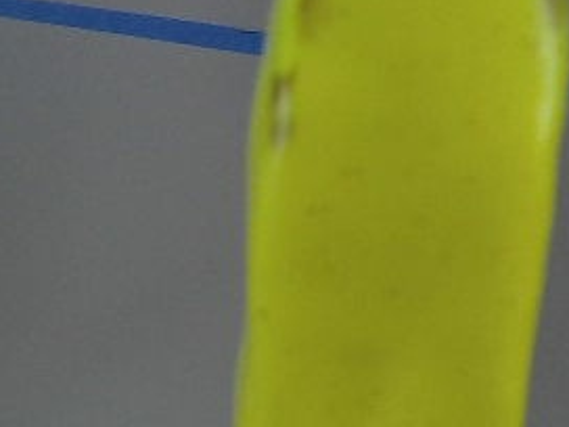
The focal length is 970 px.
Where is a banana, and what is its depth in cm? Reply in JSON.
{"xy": [415, 65], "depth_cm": 9.7}
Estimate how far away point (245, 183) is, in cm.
41.0
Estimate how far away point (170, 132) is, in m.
0.42
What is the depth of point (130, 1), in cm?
42.8
